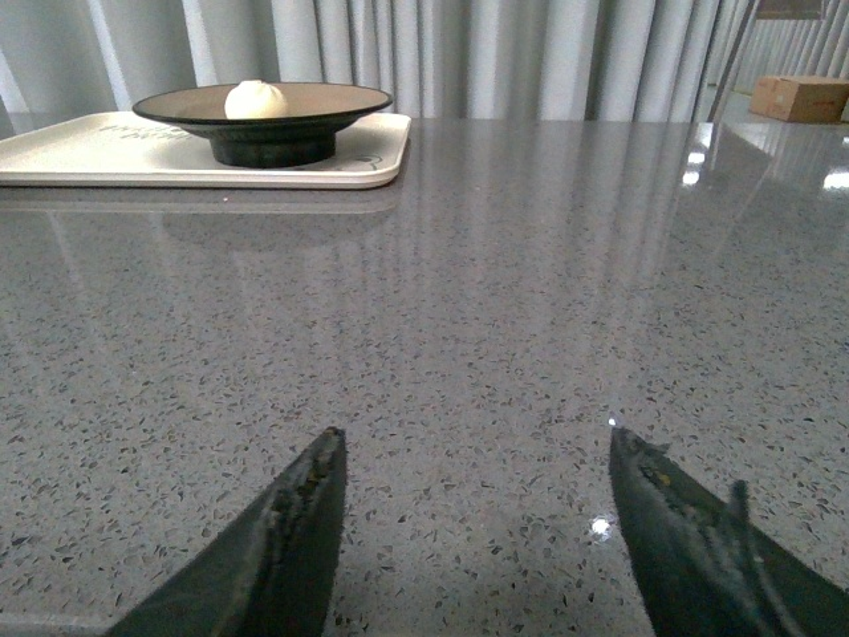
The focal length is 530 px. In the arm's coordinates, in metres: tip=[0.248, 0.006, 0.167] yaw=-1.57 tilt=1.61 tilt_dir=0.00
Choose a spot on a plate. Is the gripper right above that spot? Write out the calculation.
Plate: at (299, 138)
Where the gripper would land: (464, 597)
Offset right in the image ≈ -0.112 m
Offset up in the image ≈ 0.375 m
Image right, in the arm's axes = (cos(yaw), sin(yaw)) = (cos(-1.57), sin(-1.57)) = (0.001, -1.000)
Image up, in the arm's axes = (-sin(yaw), cos(yaw)) = (1.000, 0.001)
Move = offset right × image right + offset up × image up = -0.112 × (0.001, -1.000) + 0.375 × (1.000, 0.001) = (0.375, 0.112) m
Target = tip + move = (0.248, 0.006) + (0.375, 0.112) = (0.623, 0.118) m
Distance to move = √(0.375² + 0.112²) = 0.391 m
Lined up (within 0.02 m)? 0.391 ≥ 0.02, so no
